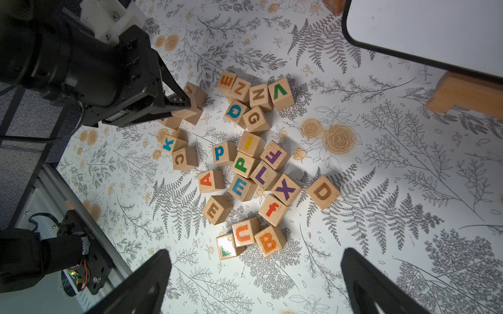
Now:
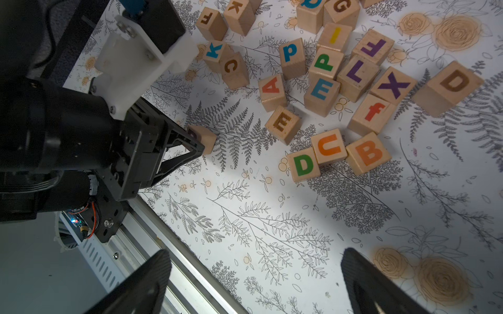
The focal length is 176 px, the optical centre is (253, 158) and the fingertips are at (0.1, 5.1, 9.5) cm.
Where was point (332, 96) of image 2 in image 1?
[246, 192]
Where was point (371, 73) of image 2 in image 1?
[271, 178]
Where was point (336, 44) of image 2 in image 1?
[249, 151]
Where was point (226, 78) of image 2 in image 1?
[177, 168]
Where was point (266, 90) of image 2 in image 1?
[203, 183]
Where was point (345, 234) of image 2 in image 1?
[262, 299]
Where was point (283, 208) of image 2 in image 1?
[221, 274]
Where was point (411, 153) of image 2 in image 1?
[307, 236]
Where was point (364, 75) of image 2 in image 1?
[266, 179]
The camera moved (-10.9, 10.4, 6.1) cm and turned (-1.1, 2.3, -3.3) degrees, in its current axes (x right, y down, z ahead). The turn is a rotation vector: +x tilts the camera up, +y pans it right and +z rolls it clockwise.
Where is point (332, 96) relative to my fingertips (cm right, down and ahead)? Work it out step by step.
Same point in image 1: (246, 192)
Lens distortion: small
With the camera's turn undone = (246, 192) rotated by (1.1, -2.3, 3.3) degrees = (237, 188)
Disparity in x = 237 - 332 = -95 px
Pixels from centre = 237 - 253 = -16 px
Depth = (focal length * move right - pixels from centre * move ahead) / disparity = (176 * (-10.9) - (-16) * 6.1) / (-95) = (-1918.4 - (-97.6)) / (-95) = -1820.8 / (-95) = 19.2 cm
Right of the camera ≈ 8.6 cm
Down from the camera ≈ -6.2 cm
From the fingertips = (right, down, depth) - fingertips = (8.6, -6.2, 19.2) - (0.1, 5.1, 9.5) = (8.5, -11.3, 9.7) cm
Between the fingers? no
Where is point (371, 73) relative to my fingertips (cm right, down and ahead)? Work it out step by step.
Same point in image 1: (271, 178)
Lens distortion: small
With the camera's turn undone = (271, 178) rotated by (1.1, -2.3, 3.3) degrees = (263, 175)
Disparity in x = 263 - 371 = -108 px
Pixels from centre = 263 - 253 = 10 px
Depth = (focal length * move right - pixels from centre * move ahead) / disparity = (176 * (-10.9) - 10 * 6.1) / (-108) = (-1918.4 - 61) / (-108) = -1979.4 / (-108) = 18.3 cm
Right of the camera ≈ 12.2 cm
Down from the camera ≈ -8.2 cm
From the fingertips = (right, down, depth) - fingertips = (12.2, -8.2, 18.3) - (0.1, 5.1, 9.5) = (12.1, -13.3, 8.8) cm
Between the fingers? no
